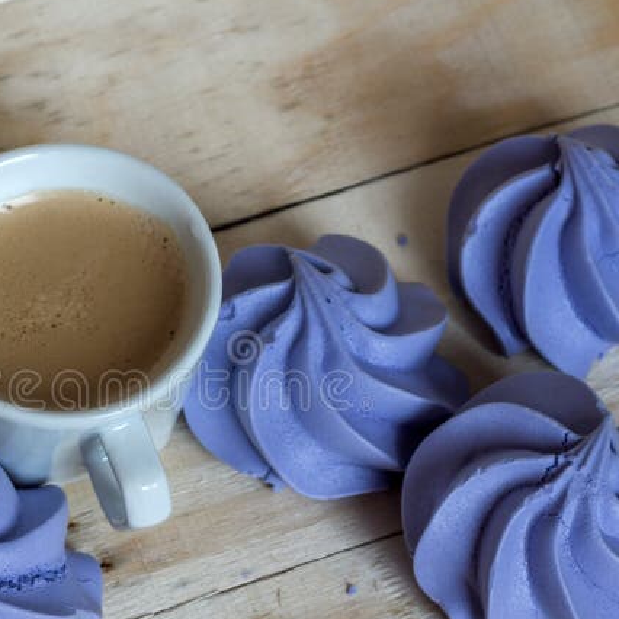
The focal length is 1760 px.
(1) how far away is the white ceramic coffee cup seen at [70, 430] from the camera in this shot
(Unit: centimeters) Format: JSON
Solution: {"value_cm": 34.6}
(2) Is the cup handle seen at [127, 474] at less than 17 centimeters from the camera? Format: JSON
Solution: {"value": false}
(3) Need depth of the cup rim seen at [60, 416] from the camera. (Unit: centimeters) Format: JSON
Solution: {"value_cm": 34.1}
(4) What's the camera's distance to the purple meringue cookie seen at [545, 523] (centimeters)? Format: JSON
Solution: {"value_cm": 36.4}
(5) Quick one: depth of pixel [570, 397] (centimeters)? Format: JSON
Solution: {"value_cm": 37.7}
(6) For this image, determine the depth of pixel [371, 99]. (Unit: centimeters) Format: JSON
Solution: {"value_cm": 42.9}
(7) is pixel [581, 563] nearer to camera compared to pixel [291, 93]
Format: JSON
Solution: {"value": true}
